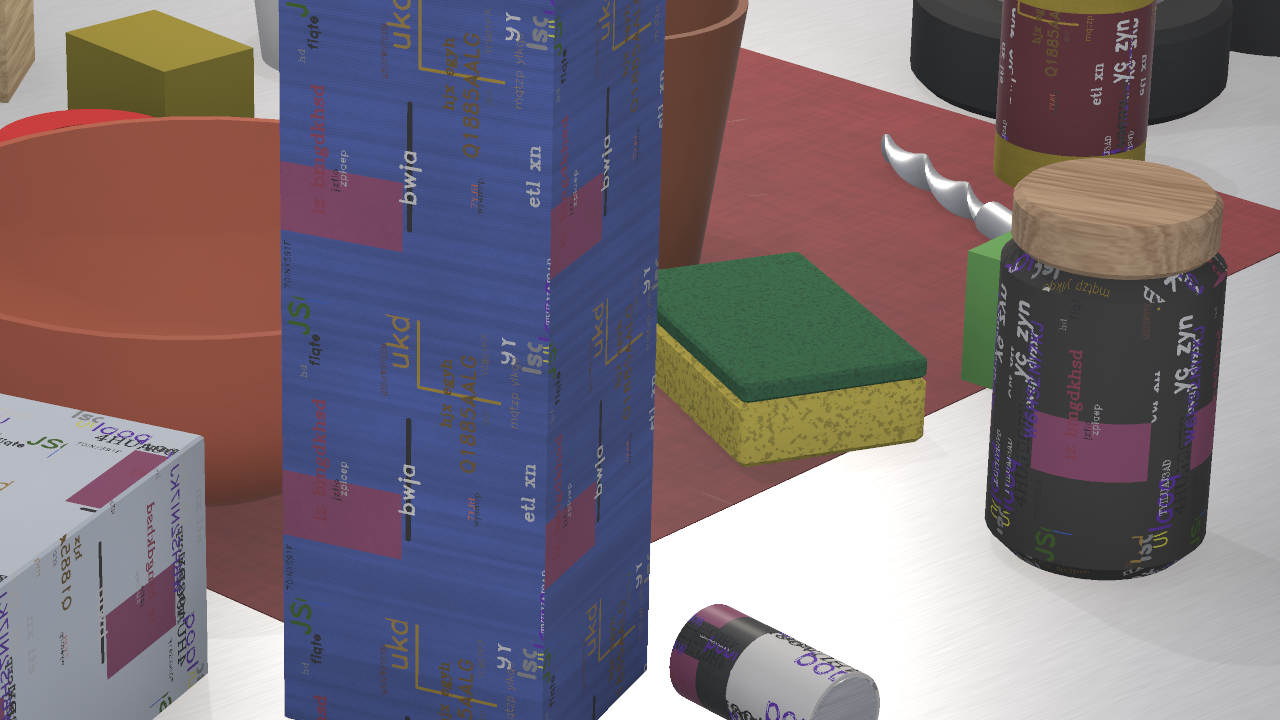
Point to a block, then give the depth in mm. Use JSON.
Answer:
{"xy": [159, 68], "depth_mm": 1449}

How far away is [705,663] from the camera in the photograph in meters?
1.090

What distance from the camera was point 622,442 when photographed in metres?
1.079

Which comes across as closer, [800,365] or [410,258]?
[410,258]

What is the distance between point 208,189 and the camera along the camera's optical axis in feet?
4.262

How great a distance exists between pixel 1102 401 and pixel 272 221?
0.912 feet

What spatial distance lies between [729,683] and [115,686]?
0.152 metres

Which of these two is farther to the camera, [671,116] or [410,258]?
[671,116]

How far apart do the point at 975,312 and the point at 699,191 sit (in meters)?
0.110

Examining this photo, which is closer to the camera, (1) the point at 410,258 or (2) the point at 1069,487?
(1) the point at 410,258

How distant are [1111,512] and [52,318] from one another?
32.3cm

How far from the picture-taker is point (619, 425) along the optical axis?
1075mm

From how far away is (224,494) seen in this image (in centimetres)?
118.8

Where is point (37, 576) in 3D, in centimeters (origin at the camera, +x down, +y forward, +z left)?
(5.1, 102.4, 14.2)

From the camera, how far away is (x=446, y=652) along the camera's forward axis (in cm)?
106.7

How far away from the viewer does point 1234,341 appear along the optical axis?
1.341 meters

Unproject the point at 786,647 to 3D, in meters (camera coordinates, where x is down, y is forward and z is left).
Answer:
(0.072, 1.082, -0.036)

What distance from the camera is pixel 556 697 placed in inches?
42.07

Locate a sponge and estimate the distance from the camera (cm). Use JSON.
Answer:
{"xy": [783, 361], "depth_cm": 124.8}
